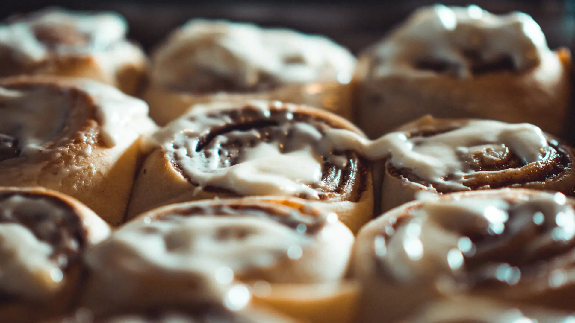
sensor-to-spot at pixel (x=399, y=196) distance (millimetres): 202
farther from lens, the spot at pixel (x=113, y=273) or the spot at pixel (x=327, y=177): spot at pixel (x=327, y=177)
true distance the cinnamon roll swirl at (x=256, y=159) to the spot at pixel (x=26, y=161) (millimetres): 71
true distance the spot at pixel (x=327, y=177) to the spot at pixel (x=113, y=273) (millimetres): 73
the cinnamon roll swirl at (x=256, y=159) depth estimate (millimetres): 206
